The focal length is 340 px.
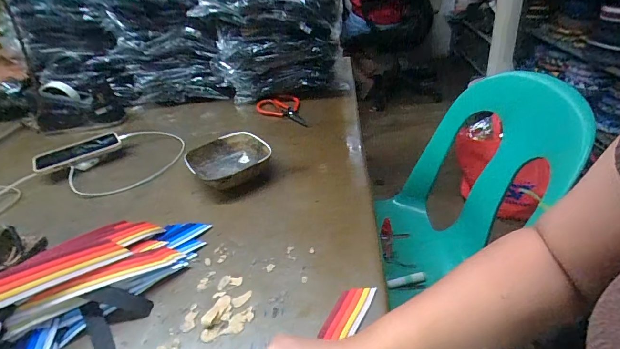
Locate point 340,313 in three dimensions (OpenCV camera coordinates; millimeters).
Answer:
(32, 143, 349)

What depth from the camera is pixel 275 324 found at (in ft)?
1.14

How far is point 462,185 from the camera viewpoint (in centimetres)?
167.7

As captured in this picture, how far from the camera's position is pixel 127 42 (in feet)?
2.61

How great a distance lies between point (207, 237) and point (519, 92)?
62.2 centimetres

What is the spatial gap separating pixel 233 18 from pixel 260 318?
1.960 feet

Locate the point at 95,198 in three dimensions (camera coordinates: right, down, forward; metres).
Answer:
(-0.364, 0.040, 0.576)

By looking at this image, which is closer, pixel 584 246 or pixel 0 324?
pixel 584 246

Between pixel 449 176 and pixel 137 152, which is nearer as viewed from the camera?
pixel 137 152

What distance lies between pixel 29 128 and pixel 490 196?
44.38 inches

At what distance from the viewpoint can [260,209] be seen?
0.51 meters

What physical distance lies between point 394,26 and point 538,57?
101.6cm

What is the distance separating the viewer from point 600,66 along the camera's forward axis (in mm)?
1308

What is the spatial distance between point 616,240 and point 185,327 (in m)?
0.39

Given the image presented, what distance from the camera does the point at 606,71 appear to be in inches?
50.47

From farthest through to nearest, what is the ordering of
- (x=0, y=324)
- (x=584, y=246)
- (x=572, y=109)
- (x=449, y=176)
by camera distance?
(x=449, y=176) > (x=572, y=109) > (x=0, y=324) > (x=584, y=246)

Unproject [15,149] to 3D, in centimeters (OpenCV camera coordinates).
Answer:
(-75.1, -6.4, 86.6)

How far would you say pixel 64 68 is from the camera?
2.847 ft

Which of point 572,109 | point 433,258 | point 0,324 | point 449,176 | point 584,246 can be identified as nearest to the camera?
point 584,246

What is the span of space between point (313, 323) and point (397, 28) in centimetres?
246.0

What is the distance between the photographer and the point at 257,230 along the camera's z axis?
1.543ft

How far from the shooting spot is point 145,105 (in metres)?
0.92

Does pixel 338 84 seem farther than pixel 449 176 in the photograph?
No
